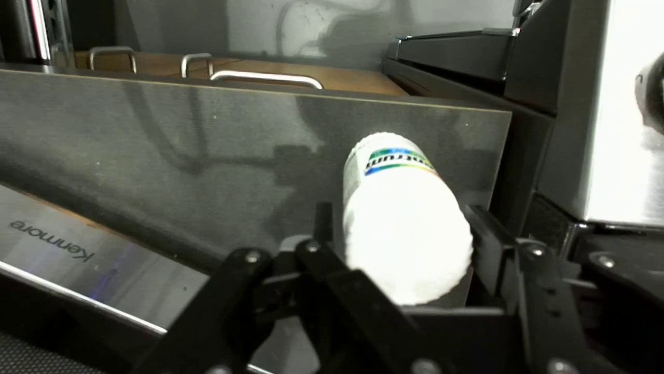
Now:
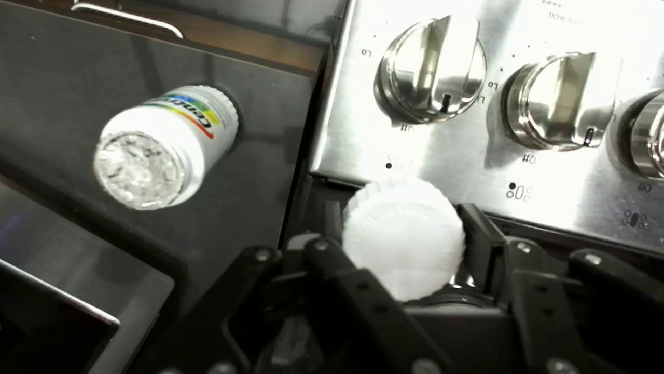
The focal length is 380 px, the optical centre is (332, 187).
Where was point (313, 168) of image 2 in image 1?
[586, 215]
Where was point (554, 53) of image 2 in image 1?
out of view
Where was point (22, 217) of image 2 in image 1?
hidden
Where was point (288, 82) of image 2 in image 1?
[483, 119]
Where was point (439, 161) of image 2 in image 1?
out of view
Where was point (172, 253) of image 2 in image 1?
hidden
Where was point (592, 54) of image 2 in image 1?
out of view
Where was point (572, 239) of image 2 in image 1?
out of view
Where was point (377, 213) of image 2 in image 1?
out of view
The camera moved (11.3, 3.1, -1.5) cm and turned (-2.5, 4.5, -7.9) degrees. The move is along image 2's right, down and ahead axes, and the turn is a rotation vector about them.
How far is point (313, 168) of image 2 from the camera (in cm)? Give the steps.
In image 1: (586, 215)
Lens distortion: small
Corrected for the turn = (586, 215) rotated by (2.5, -4.5, 7.9) degrees = (539, 228)
Parallax in x = 539 - 313 = 226 px
Pixels from centre = 539 - 332 = 207 px
Depth = (focal length * move right - pixels from centre * move ahead) / parallax = (380 * 11.3 - 207 * (-1.5)) / 226 = (4294 - (-310.5)) / 226 = 4604.5 / 226 = 20.4 cm
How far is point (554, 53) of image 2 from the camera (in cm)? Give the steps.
In image 1: out of view, so can't triangulate
Depth: about 20.6 cm
